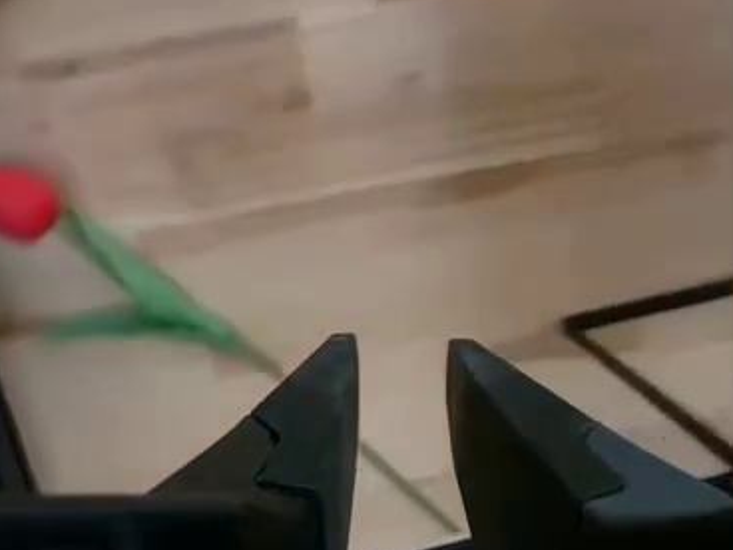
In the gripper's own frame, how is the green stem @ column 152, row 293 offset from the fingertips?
You'd move 11.3 centimeters left, 7.5 centimeters down and 20.8 centimeters forward.
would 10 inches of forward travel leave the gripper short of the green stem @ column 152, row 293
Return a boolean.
false
